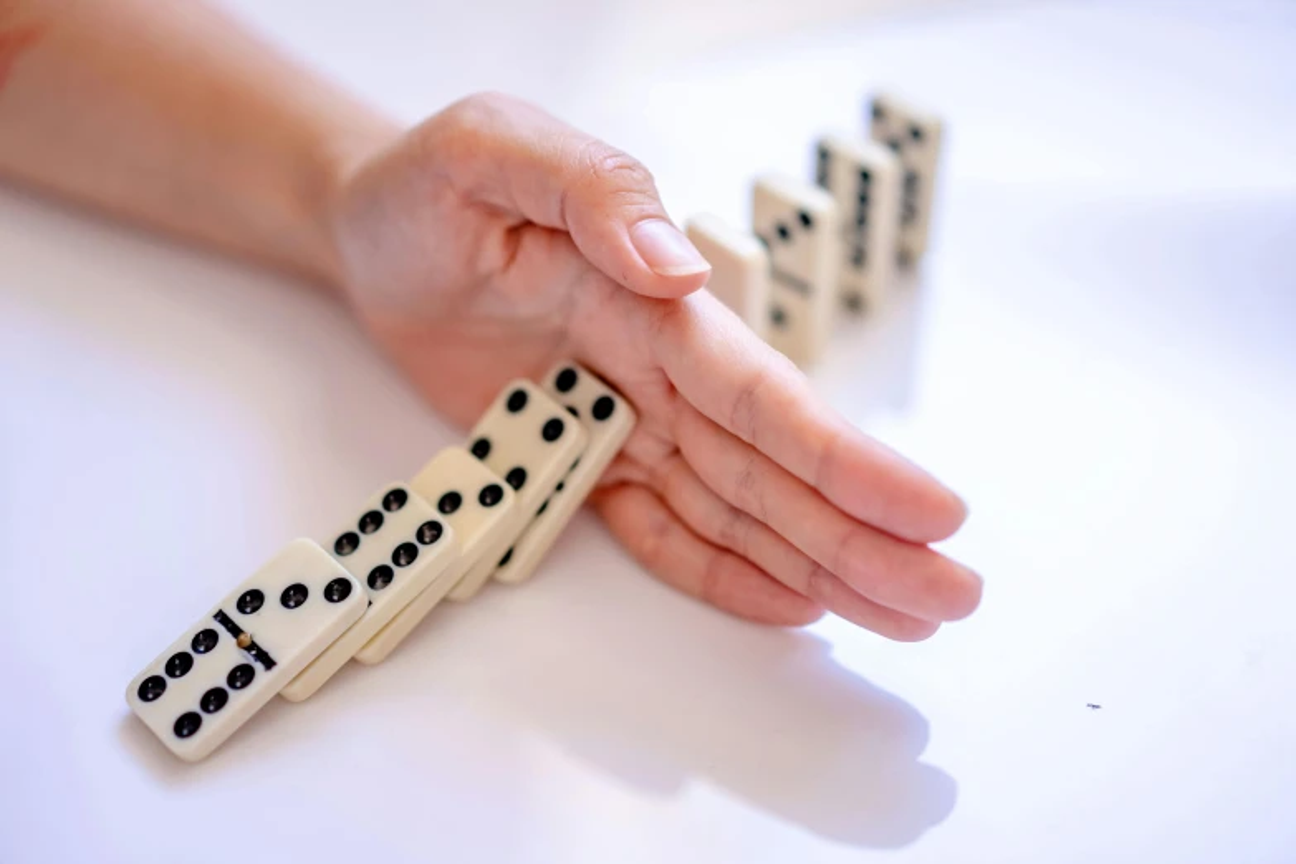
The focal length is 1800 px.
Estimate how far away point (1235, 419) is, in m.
0.370
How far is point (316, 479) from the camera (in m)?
0.363
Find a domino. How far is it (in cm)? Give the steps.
Pixel: (245, 649)
Endpoints: (151, 730), (341, 566)
Span in the image = √((341 - 151)² + (730 - 566)²) = 251 px
Physical span ≈ 4.4 cm
Distance = focal length × physical span / span in the image = 1800 × 4.4 / 251 = 31.6 cm
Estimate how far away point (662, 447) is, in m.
0.347
